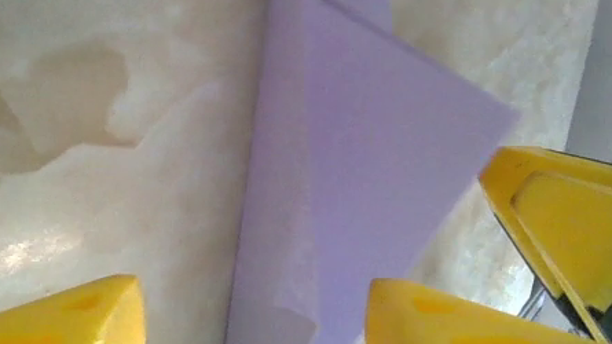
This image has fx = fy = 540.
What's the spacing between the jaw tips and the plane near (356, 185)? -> 0.072 metres
